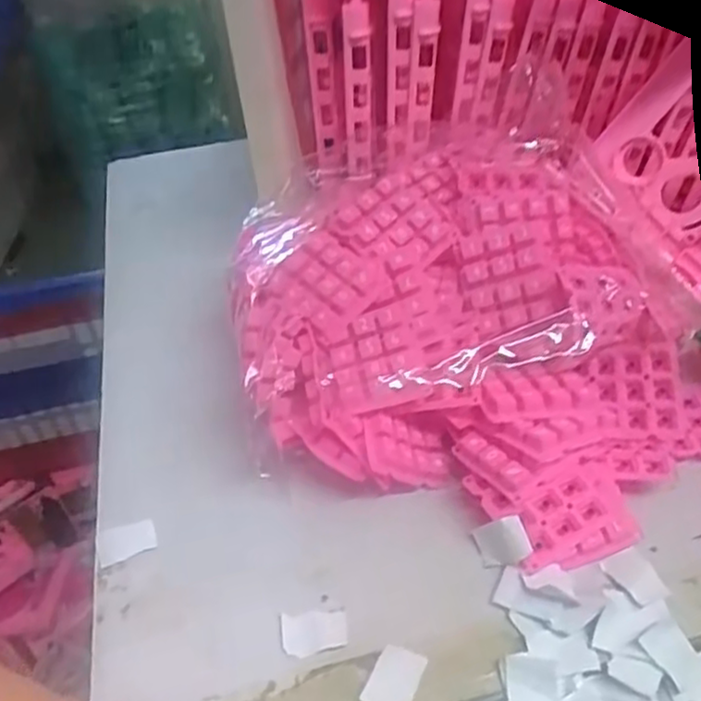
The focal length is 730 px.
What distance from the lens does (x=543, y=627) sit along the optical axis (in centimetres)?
32.1

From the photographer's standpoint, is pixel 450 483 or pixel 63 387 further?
pixel 63 387

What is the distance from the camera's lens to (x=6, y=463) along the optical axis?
47.18 inches

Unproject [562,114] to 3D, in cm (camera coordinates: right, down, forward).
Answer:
(14.1, -15.7, 48.4)

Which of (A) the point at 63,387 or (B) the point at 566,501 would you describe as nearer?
(B) the point at 566,501

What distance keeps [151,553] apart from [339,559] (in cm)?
9.8

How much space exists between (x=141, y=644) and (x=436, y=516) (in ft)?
0.513

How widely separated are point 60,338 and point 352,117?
28.59 inches

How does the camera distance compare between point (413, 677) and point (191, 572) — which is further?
point (191, 572)

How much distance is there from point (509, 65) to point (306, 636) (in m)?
0.365

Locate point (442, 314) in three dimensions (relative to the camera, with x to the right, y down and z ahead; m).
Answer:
(0.050, -0.019, 0.397)

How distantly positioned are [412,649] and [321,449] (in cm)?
10.8

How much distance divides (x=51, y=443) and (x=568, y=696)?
1.073m

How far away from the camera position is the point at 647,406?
38.7 centimetres

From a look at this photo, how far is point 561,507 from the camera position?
34.9 cm

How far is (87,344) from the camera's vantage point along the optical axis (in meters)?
1.083

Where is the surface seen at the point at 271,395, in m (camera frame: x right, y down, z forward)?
(-0.041, 0.023, 0.376)

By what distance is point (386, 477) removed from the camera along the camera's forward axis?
37.0 cm

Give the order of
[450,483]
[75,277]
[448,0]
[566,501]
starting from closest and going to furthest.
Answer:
[566,501] < [450,483] < [448,0] < [75,277]

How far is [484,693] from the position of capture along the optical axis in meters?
0.308

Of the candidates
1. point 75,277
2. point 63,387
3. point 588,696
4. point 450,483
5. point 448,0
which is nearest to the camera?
point 588,696

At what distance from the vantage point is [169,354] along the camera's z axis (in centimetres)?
53.8

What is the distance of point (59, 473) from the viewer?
1.202 metres
